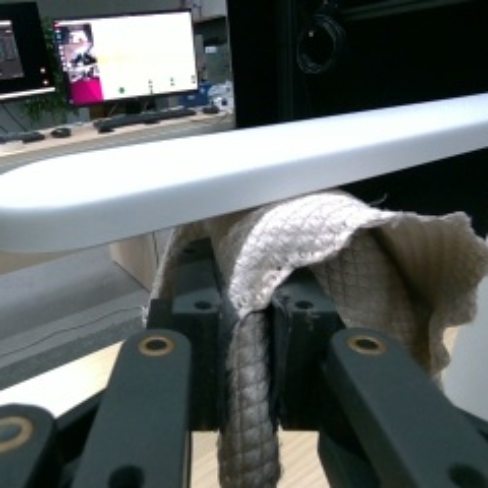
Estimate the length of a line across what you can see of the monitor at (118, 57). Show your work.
Actual size ≈ 59.6 cm
Edges: (61, 64), (194, 48)
Size in the image = √((194 − 61)² + (64 − 48)²) = 134 px
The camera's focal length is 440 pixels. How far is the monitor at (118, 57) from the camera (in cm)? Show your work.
Depth = focal length × actual size ÷ size in the image = 440 × 59.6 ÷ 134 = 195.7 cm
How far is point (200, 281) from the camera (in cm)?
8.8
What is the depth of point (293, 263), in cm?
8.6
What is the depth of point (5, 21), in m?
1.72
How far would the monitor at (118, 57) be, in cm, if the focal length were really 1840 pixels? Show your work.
Depth = focal length × actual size ÷ size in the image = 1840 × 59.6 ÷ 134 = 818.4 cm
